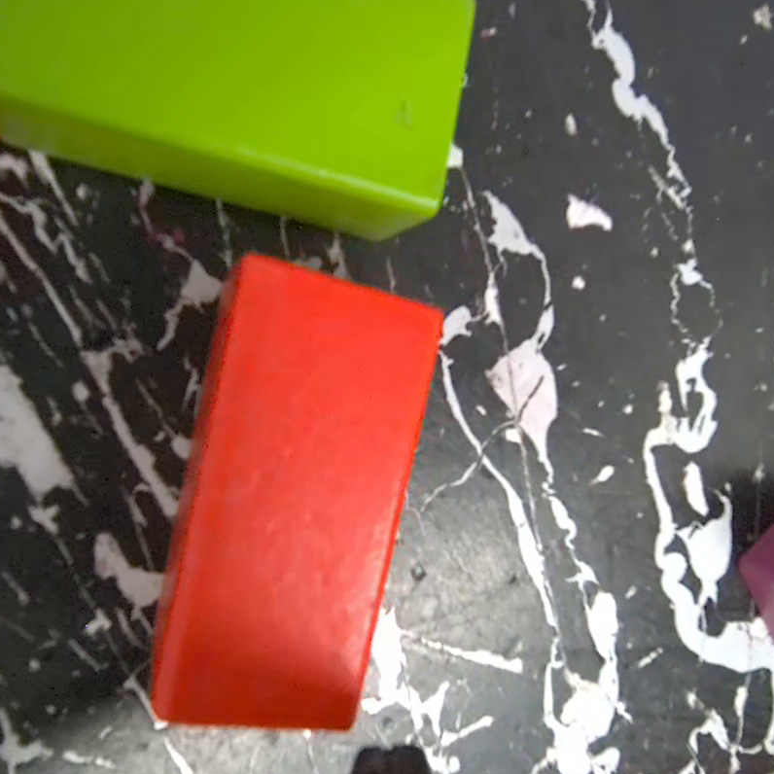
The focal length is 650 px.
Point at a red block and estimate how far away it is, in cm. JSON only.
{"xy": [325, 351], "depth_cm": 8.5}
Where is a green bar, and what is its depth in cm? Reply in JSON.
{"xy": [182, 40], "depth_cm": 7.6}
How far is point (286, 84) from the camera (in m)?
0.081
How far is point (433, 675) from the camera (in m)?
0.129
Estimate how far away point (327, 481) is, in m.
0.086
